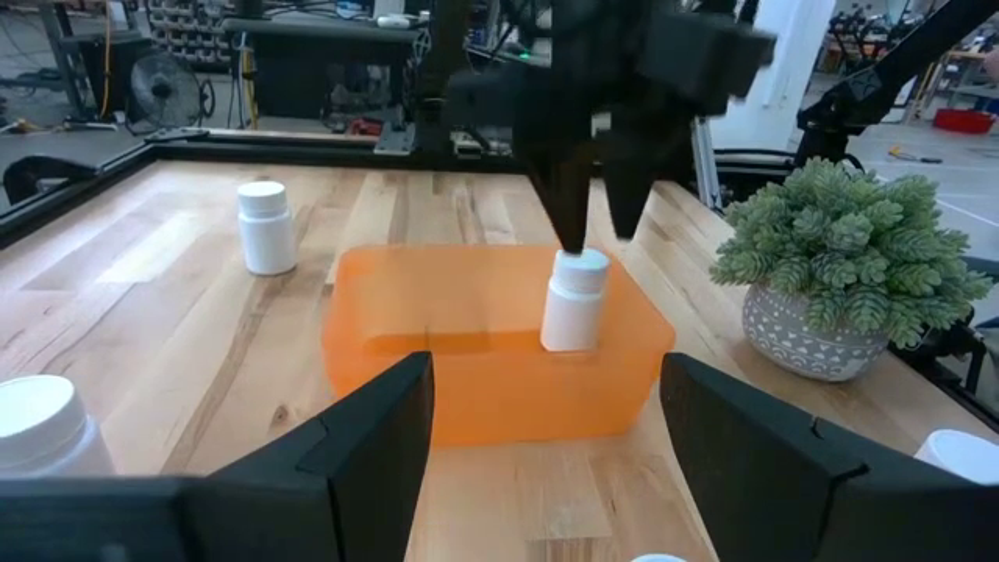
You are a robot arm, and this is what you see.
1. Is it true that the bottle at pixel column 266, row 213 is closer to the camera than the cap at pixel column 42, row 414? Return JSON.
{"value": "no"}
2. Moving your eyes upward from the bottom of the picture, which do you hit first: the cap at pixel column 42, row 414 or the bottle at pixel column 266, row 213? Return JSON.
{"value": "the cap"}
